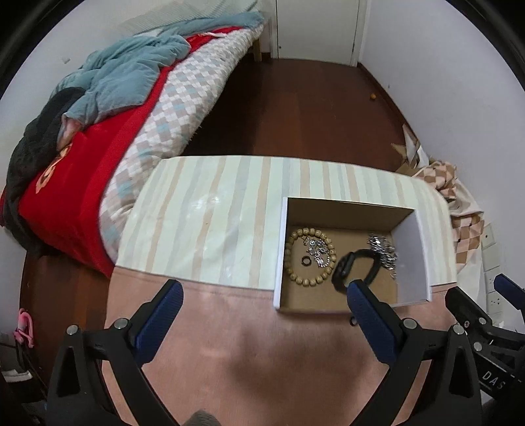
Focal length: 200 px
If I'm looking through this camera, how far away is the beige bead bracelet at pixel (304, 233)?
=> ~10.7 inches
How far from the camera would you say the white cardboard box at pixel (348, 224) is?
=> ~10.4 inches
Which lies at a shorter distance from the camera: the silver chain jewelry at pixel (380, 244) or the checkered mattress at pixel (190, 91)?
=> the silver chain jewelry
